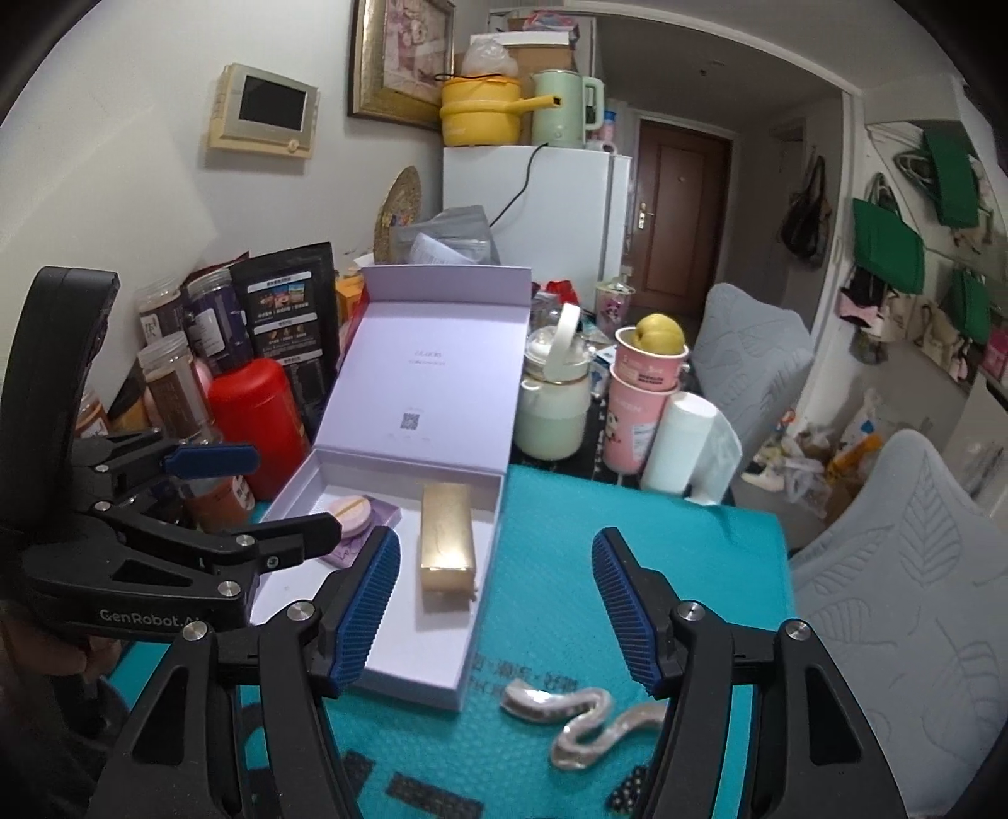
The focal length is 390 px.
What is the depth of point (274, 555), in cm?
11.7
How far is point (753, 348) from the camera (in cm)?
61.3
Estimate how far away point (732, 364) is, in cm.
66.1
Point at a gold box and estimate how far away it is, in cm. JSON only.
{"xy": [447, 542], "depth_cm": 31.0}
